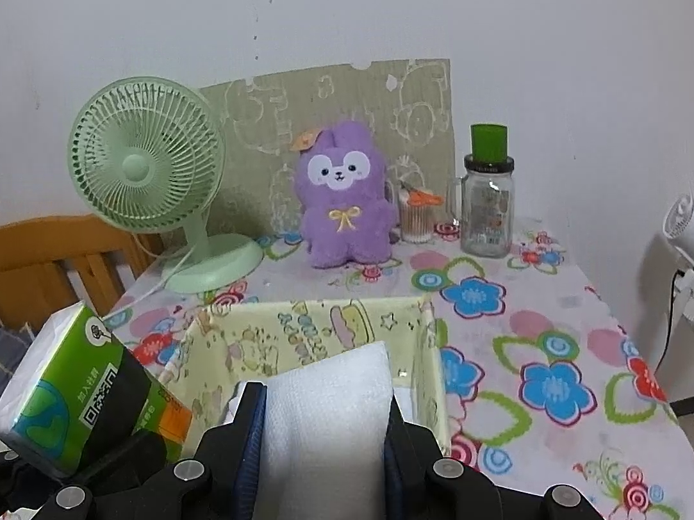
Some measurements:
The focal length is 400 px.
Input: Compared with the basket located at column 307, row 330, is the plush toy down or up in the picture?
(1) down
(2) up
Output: (2) up
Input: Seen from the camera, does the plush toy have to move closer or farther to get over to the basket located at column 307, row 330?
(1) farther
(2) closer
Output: (2) closer
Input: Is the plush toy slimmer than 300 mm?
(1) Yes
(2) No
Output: (1) Yes
